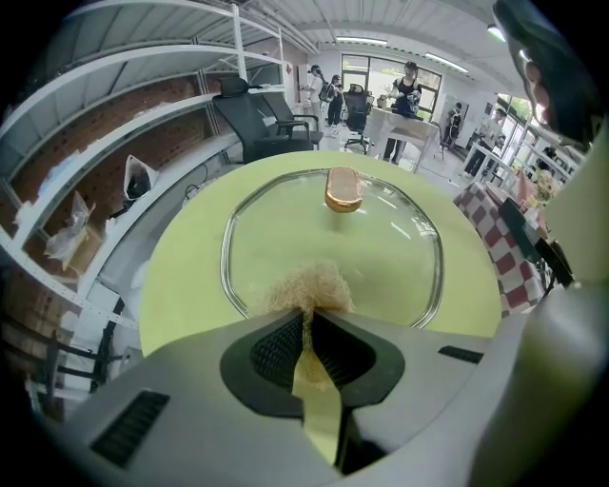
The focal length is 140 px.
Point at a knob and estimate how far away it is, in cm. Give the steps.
Position in the image: (343, 187)
Edge pixels: (325, 189), (361, 189)
Size in the image = 361 - 325 = 36 px
Physical size ~ 3.6 cm
Depth = focal length * physical size / size in the image = 140 * 3.6 / 36 = 14.0 cm
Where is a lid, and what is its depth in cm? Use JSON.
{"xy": [333, 246], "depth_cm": 18.3}
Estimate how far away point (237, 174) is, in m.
0.316
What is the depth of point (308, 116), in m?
1.550
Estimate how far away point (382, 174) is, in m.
0.297
